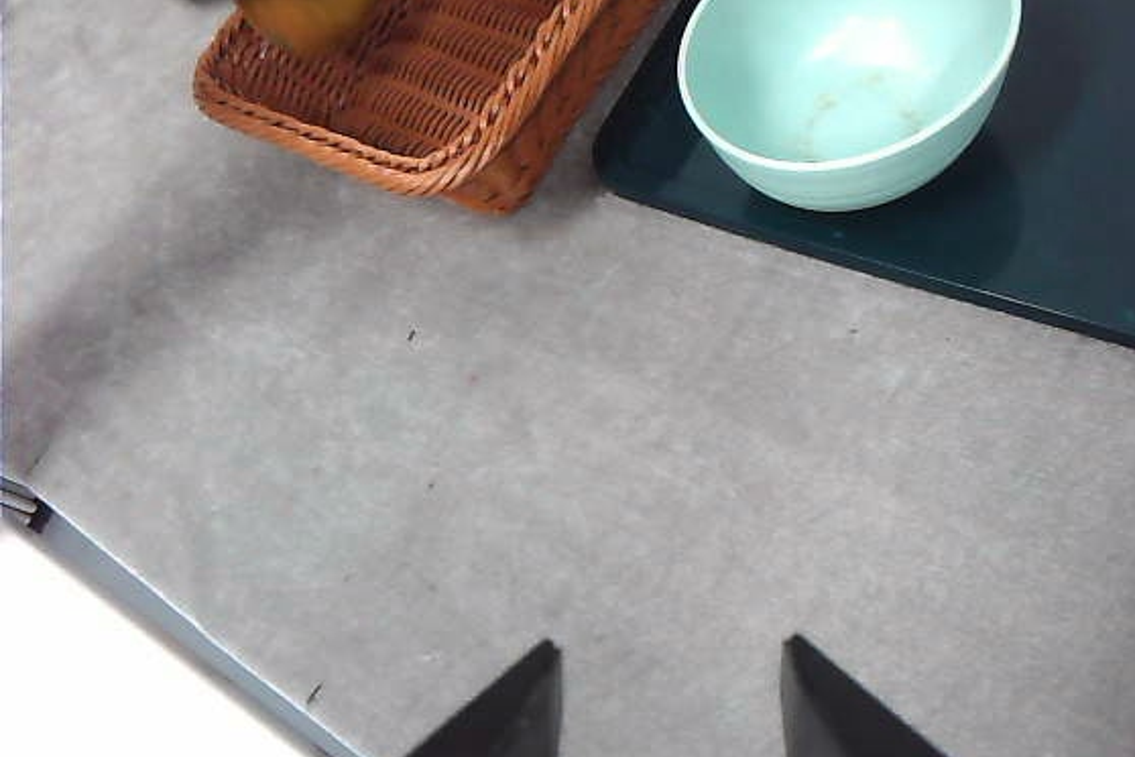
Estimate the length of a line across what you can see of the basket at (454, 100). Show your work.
Physical size ≈ 19.0 cm
Edges: (194, 88), (596, 88)
Size in the image = 596 − 194 = 402 px
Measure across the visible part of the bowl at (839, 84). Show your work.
Physical size ≈ 11.0 cm
Edges: (680, 87), (999, 87)
Size in the image = 999 − 680 = 319 px
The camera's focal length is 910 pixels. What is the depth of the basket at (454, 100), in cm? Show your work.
Depth = focal length × physical size ÷ size in the image = 910 × 19.0 ÷ 402 = 43.0 cm
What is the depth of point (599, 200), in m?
0.414
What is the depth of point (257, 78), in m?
0.456
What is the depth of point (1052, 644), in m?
0.284
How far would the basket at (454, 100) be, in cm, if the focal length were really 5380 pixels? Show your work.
Depth = focal length × physical size ÷ size in the image = 5380 × 19.0 ÷ 402 = 254.3 cm
